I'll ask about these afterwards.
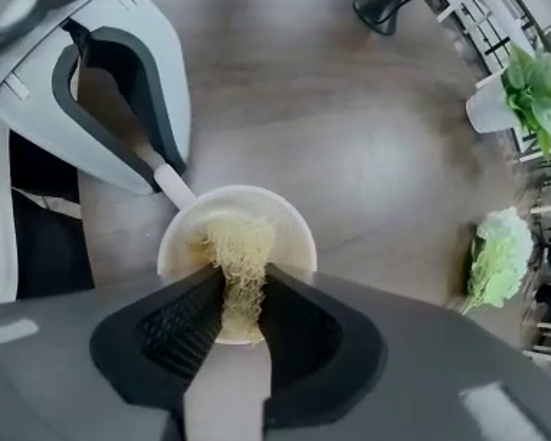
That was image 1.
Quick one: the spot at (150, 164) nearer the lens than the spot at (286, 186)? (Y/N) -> Y.
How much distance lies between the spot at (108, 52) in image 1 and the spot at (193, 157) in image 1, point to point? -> The distance is about 4.7 inches.
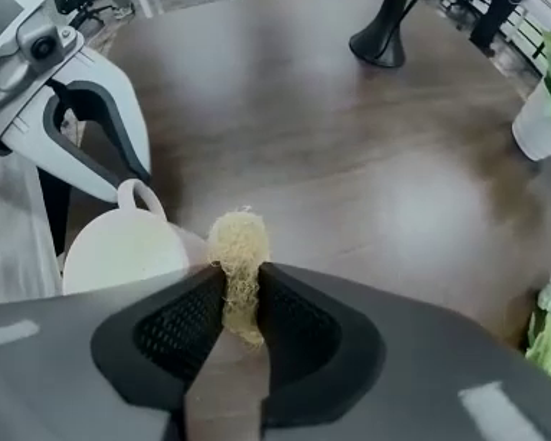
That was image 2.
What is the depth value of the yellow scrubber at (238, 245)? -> 4.1 inches, roughly.
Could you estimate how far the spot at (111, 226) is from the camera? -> The camera is 4.6 inches from the spot at (111, 226).
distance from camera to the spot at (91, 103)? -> 4.5 inches or so.
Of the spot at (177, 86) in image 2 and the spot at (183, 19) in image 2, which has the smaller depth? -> The spot at (177, 86) in image 2, it seems.
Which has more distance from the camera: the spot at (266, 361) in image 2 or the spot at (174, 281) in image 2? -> The spot at (266, 361) in image 2 is the more distant one.
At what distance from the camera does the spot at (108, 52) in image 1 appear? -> 2.8 inches from the camera.
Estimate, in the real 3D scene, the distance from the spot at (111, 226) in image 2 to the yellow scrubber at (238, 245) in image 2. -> My estimate is 3.3 inches.
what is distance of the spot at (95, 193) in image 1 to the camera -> 6.3 inches, roughly.
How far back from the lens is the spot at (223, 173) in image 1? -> Maybe 7.7 inches.
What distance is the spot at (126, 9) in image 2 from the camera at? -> Roughly 52.8 inches.
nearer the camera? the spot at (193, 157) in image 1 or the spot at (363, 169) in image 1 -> The spot at (193, 157) in image 1 is nearer.
